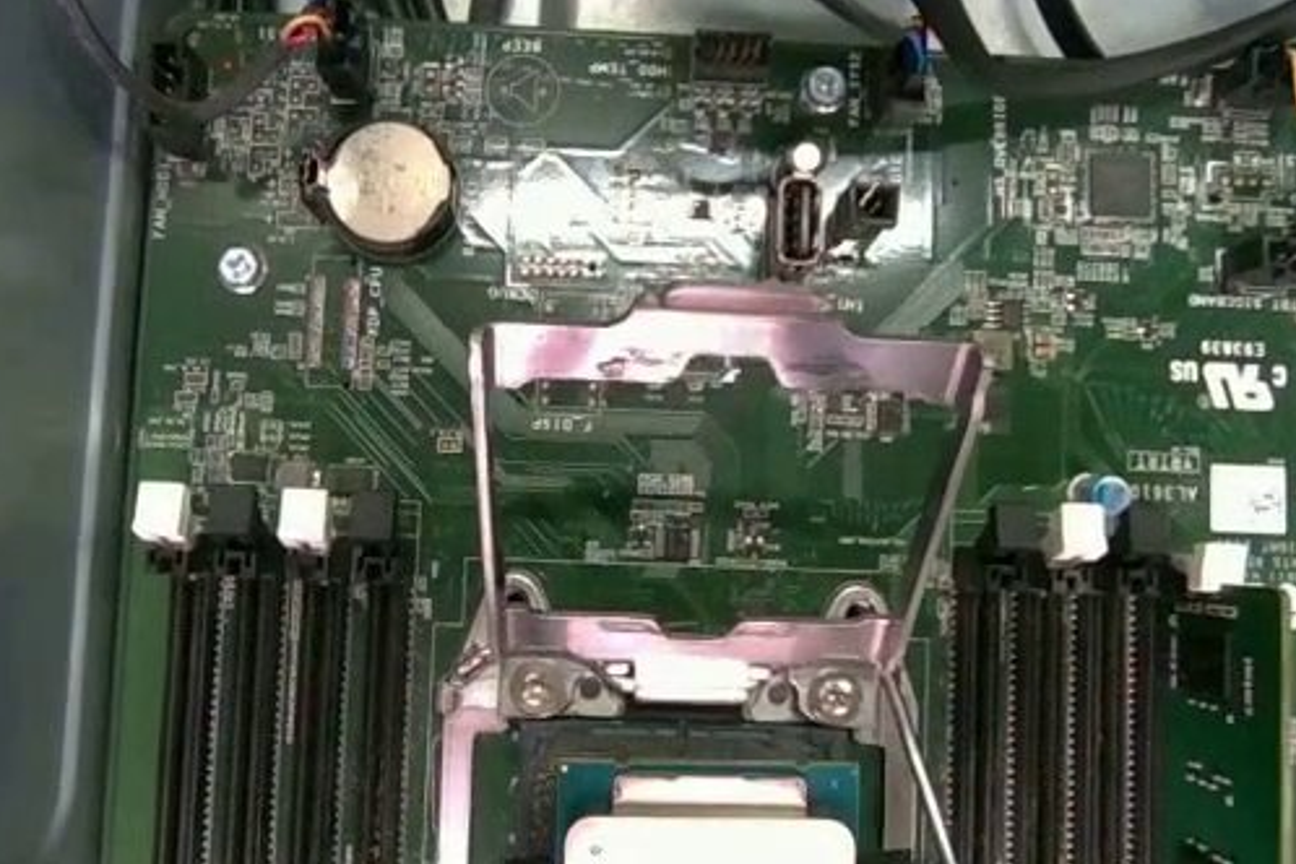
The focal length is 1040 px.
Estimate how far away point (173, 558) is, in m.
0.154
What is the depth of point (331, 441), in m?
0.167
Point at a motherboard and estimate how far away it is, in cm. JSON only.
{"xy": [1185, 649], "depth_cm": 15.9}
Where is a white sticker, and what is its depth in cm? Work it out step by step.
Pixel: (1250, 493)
Opposite edges: (1211, 499), (1286, 499)
Apparent size = 1286 - 1211 = 75 px
True size ~ 1.3 cm
Distance from the camera = focal length * true size / apparent size = 1040 * 1.3 / 75 = 18.0 cm
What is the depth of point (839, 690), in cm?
16.2
